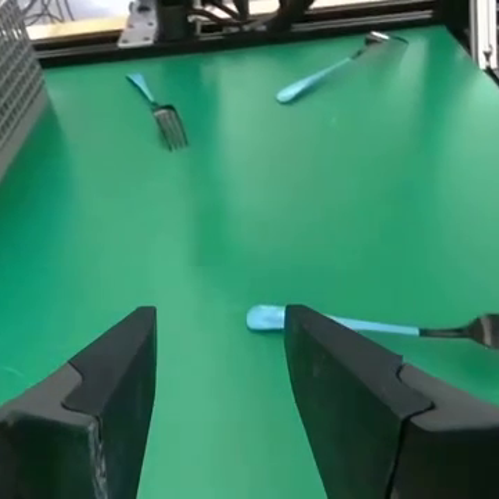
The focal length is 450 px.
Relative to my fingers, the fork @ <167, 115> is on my left.
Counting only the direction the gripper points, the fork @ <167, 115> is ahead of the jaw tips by 0.42 meters.
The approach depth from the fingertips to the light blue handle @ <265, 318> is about 0.19 meters.
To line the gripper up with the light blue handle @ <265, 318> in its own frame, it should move 0.05 meters right and 0.10 meters down.
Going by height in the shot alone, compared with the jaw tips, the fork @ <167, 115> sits higher.
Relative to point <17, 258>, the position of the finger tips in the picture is lower.
